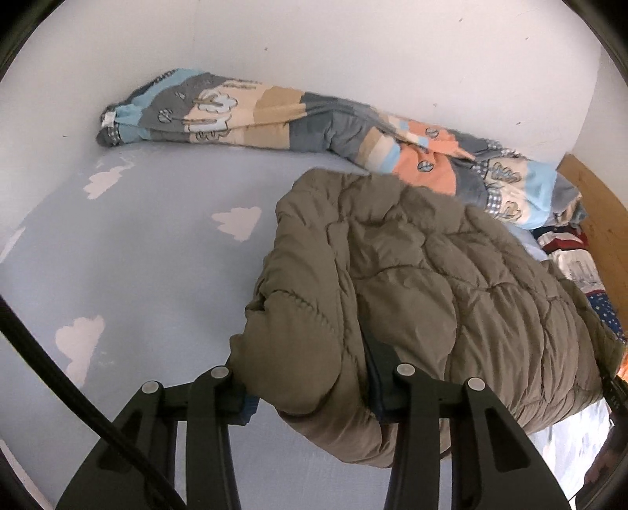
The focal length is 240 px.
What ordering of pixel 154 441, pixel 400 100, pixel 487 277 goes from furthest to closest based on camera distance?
pixel 400 100 > pixel 487 277 > pixel 154 441

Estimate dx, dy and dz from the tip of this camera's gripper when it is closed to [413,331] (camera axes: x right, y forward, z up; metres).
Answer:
(0.060, 0.001, -0.006)

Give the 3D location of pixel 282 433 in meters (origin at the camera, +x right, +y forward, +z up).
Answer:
(-0.029, 0.191, -0.166)

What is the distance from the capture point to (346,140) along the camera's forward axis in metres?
0.538

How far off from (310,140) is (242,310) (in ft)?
1.491

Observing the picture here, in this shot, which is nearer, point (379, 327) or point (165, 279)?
point (379, 327)

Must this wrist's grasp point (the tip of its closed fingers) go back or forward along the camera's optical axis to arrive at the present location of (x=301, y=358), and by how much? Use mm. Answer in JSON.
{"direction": "back", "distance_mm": 51}

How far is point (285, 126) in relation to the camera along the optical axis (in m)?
0.514

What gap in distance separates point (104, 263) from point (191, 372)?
0.222 m

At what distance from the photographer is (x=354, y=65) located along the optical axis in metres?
0.716

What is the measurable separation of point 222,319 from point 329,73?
0.976m

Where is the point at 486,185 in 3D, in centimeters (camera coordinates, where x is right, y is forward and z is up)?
(49.1, 52.9, 21.5)

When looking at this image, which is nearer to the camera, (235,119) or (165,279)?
(165,279)

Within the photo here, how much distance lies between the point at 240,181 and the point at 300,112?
0.235 metres

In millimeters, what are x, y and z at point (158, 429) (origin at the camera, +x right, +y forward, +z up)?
(-45, 48, -49)

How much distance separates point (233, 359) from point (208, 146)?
23.78 inches

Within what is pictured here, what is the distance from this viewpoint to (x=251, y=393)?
2.88 inches

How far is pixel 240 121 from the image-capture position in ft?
1.631

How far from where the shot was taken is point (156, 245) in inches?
11.93

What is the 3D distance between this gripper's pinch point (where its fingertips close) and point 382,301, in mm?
48

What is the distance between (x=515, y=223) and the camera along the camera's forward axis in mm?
558

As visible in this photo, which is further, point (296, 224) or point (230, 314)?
point (230, 314)

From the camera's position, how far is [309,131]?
0.525 metres

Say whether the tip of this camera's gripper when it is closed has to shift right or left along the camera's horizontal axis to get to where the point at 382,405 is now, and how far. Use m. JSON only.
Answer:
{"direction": "right", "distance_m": 0.022}

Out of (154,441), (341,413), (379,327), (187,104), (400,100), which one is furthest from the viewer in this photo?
(400,100)

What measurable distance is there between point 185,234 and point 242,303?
15.2 centimetres

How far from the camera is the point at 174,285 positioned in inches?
10.62
